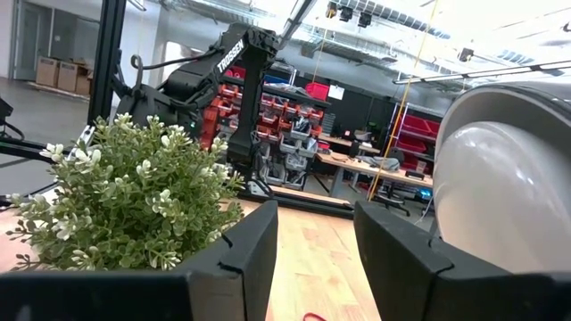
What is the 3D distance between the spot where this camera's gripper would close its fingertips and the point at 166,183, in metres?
0.123

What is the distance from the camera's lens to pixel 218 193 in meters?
0.217

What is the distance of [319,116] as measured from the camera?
2356 mm

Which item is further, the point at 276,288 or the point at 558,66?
the point at 558,66

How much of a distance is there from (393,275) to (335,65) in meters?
4.917

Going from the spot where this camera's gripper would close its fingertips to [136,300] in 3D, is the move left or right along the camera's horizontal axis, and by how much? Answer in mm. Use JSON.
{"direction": "left", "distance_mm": 29}

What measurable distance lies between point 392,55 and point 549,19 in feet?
6.099

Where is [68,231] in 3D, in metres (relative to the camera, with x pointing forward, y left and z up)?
(0.162, 0.124, -0.039)

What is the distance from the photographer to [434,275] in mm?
58

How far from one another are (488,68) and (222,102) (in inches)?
163.45

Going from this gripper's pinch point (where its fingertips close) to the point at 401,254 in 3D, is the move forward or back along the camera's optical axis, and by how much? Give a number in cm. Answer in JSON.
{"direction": "back", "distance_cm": 3.9}

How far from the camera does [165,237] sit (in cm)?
17.9

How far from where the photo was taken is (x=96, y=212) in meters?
0.177

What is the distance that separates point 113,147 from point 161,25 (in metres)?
5.018

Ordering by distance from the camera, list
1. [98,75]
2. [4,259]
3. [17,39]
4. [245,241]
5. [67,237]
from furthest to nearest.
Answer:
[17,39]
[98,75]
[4,259]
[67,237]
[245,241]

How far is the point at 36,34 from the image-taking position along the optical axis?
4.442 metres

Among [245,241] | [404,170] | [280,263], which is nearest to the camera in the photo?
[245,241]

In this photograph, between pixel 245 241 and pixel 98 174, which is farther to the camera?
pixel 98 174

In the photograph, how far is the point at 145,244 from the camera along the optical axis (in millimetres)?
175

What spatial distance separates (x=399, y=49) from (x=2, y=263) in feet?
16.542

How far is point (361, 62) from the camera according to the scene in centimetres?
465.1

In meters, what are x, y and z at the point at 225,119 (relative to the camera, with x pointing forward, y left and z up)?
(2.477, 0.525, 0.372)

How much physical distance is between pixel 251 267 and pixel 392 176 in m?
2.601

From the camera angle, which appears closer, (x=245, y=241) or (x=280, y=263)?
(x=245, y=241)

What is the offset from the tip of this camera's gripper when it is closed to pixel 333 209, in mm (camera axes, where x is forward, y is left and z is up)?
(704, -121, -113)

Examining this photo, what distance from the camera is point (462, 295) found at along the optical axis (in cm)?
5.0

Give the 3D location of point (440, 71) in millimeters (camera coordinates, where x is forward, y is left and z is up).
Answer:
(4622, -2483, 1463)
